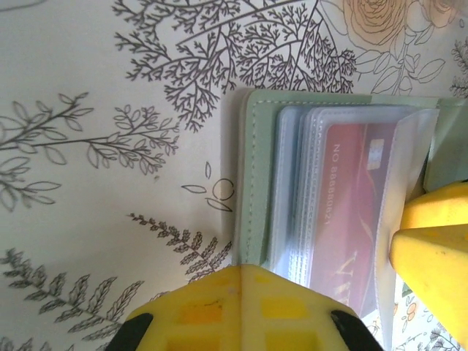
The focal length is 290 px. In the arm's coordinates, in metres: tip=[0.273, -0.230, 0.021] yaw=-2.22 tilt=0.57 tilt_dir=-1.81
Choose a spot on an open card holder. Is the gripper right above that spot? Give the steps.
Open card holder: at (257, 183)
Going straight down, the gripper lands at: (232, 271)
Gap right in the image ~ 0.006 m
Gap up in the image ~ 0.032 m
Image right, in the arm's axes = (cos(yaw), sin(yaw)) = (cos(-2.22), sin(-2.22)) = (-0.605, -0.797)
Image up, in the arm's axes = (-sin(yaw), cos(yaw)) = (0.797, -0.605)
Move = gap right * image right + gap up * image up = 0.006 * (-0.605, -0.797) + 0.032 * (0.797, -0.605) = (0.022, -0.024) m
New position = tip + move = (0.273, -0.230) + (0.022, -0.024) = (0.295, -0.254) m
Distance to move = sqrt(0.022**2 + (-0.024)**2) = 0.033 m
Lined up (within 0.02 m)? 0.033 >= 0.02, so no
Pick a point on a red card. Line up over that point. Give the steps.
Red card: at (355, 212)
Going straight down, the gripper lands at: (232, 271)
Gap right in the image ~ 0.043 m
Gap up in the image ~ 0.018 m
Image right, in the arm's axes = (cos(yaw), sin(yaw)) = (cos(-2.22), sin(-2.22)) = (-0.605, -0.797)
Image up, in the arm's axes = (-sin(yaw), cos(yaw)) = (0.797, -0.605)
Move = gap right * image right + gap up * image up = 0.043 * (-0.605, -0.797) + 0.018 * (0.797, -0.605) = (-0.012, -0.045) m
New position = tip + move = (0.273, -0.230) + (-0.012, -0.045) = (0.261, -0.275) m
Distance to move = sqrt((-0.012)**2 + (-0.045)**2) = 0.047 m
Lined up before moving (within 0.02 m)? 0.047 >= 0.02, so no
